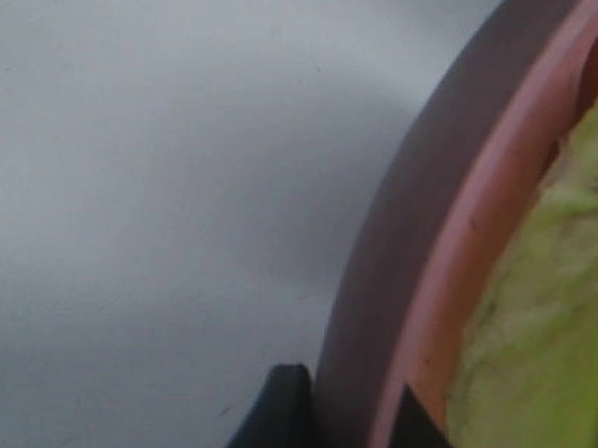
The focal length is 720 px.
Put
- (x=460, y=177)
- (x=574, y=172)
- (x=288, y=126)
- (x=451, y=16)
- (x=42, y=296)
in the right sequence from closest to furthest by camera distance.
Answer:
(x=460, y=177) → (x=574, y=172) → (x=42, y=296) → (x=288, y=126) → (x=451, y=16)

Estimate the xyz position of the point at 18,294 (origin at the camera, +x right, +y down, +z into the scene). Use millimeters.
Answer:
(-95, 24, 250)

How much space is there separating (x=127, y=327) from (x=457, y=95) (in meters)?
0.208

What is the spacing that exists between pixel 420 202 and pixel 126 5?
7.50 inches

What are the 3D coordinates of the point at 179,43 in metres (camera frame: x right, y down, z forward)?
(-0.042, -0.064, 0.259)

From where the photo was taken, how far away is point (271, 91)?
28.2 centimetres

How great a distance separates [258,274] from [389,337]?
214 mm

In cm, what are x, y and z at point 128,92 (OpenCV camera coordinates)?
(-5.9, -4.5, 25.4)

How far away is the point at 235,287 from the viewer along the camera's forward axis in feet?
0.960

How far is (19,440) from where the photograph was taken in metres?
0.261

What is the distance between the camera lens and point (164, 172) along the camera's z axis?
10.49 inches

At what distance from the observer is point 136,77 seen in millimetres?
254

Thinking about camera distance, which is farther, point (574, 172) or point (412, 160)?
point (574, 172)

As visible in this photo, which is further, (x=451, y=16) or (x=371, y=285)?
(x=451, y=16)

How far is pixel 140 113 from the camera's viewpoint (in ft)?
0.844

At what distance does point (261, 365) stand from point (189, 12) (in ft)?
0.478

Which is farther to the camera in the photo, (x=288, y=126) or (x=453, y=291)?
(x=288, y=126)

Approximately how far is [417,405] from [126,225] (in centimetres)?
18.3

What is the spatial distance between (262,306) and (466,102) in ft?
0.728

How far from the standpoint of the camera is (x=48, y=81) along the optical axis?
240 millimetres

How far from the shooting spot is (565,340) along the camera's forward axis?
0.117 m

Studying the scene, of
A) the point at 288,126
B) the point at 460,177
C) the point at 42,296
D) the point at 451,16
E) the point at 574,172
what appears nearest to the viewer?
the point at 460,177

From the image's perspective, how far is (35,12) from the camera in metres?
0.234
